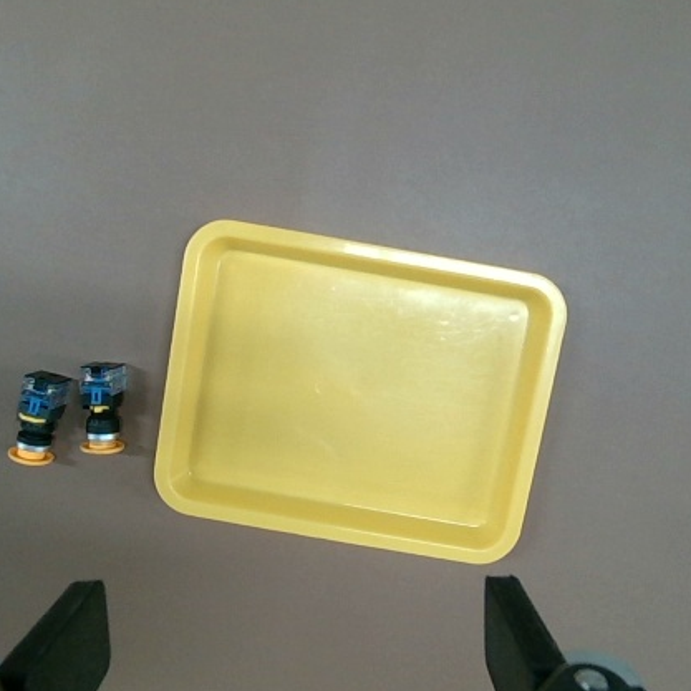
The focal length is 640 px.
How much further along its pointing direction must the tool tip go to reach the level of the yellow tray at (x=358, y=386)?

Around 0.422 meters forward.

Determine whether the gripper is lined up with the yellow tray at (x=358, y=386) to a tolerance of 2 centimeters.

no

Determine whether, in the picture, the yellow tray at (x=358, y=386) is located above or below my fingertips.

The yellow tray at (x=358, y=386) appears above the fingertips in the picture.

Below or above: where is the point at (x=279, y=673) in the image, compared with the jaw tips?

In the image, the point at (x=279, y=673) is below the jaw tips.

